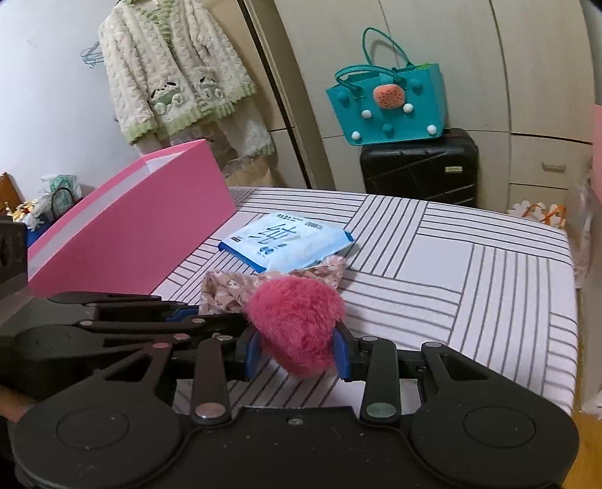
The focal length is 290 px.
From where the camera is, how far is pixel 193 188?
12.59 inches

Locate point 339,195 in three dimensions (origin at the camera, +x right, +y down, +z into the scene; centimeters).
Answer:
(4.6, -5.7, 33.5)

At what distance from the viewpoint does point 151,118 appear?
0.821m

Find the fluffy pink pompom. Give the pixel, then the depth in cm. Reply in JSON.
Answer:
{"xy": [295, 326], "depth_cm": 12.5}

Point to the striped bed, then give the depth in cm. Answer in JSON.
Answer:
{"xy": [454, 272], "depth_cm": 19.6}

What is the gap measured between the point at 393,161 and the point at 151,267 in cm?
67.5

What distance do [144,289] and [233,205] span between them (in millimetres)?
161

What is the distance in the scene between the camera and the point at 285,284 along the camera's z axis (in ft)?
0.453

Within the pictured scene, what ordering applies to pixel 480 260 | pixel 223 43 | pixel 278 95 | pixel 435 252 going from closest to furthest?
pixel 480 260 → pixel 435 252 → pixel 278 95 → pixel 223 43

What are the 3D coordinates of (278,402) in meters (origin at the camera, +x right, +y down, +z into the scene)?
(-0.013, 0.095, 0.156)

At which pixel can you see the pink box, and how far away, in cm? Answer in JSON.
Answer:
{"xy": [136, 225], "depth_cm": 26.7}

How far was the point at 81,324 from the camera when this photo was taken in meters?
0.109

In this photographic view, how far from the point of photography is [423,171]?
28.49 inches

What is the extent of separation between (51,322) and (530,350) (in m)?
0.278

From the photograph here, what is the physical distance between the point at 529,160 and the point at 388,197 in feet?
2.693

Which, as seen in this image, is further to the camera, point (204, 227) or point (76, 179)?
point (76, 179)

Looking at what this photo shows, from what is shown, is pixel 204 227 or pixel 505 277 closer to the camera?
pixel 505 277

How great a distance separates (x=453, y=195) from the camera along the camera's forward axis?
72.7 centimetres

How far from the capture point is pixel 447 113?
77.5 cm

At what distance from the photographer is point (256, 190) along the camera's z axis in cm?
42.2
